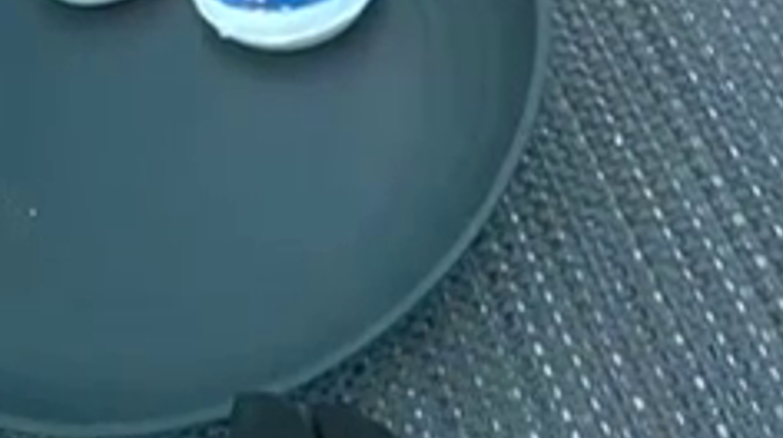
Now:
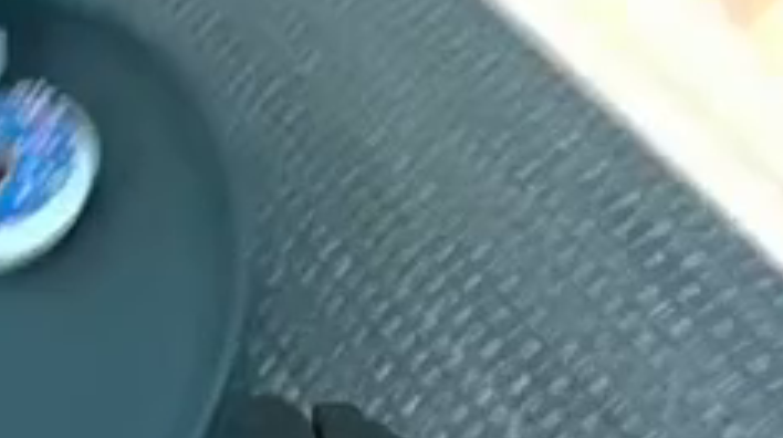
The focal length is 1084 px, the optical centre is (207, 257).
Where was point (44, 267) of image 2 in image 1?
[312, 60]
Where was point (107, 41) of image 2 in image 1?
out of view
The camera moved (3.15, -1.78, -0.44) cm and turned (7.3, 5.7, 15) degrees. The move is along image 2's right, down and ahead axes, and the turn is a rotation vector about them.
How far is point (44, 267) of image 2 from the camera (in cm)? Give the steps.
Same point in image 1: (312, 60)
Lens distortion: small
With the camera's turn undone = (312, 60) rotated by (-7.3, -5.7, -15) degrees = (168, 193)
Parallax in x = 168 - 44 = 124 px
Pixels from centre = 168 - 207 = -39 px
Depth = (focal length * move right - pixels from centre * move ahead) / parallax = (1084 * 3.15 - (-39) * (-0.44)) / 124 = (3414.6 - 17.16) / 124 = 3397.44 / 124 = 27.4 cm
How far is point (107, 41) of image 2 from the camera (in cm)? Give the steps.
Same point in image 1: out of view, so can't triangulate
Depth by eye ~ 28.9 cm
